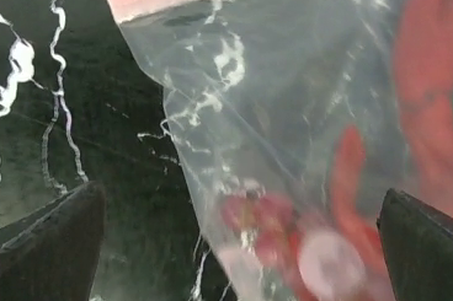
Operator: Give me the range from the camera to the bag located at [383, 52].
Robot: Approx. 273 mm
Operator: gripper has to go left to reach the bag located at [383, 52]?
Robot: No
